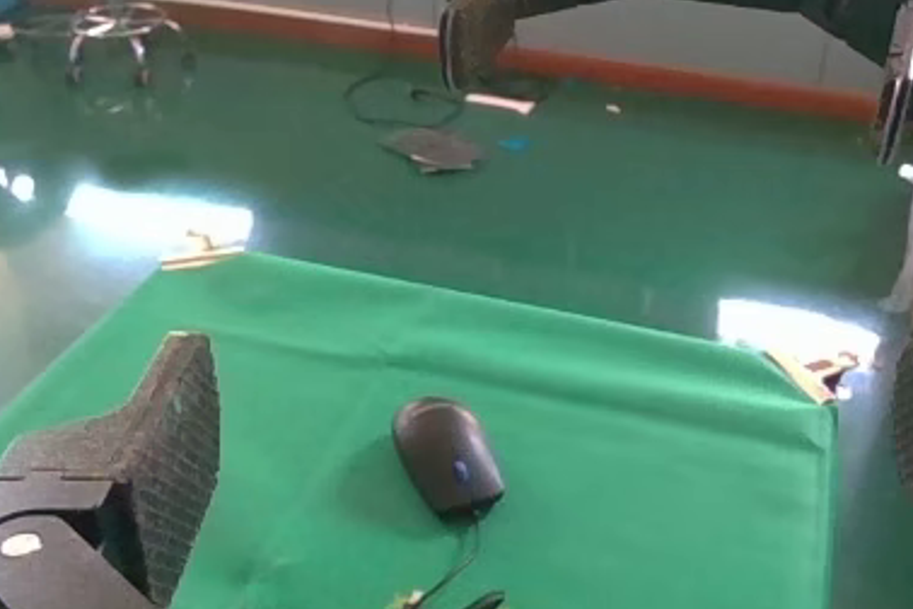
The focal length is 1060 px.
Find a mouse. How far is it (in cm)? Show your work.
Pixel: (448, 455)
Endpoints: (422, 398), (474, 521)
Apparent span = √((474 - 422)² + (521 - 398)²) = 134 px
Real span ≈ 9.5 cm
Depth = focal length · real span / apparent span = 1060 · 9.5 / 134 = 75.1 cm
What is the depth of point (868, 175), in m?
2.996
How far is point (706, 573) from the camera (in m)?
0.673
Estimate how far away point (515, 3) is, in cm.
33.7
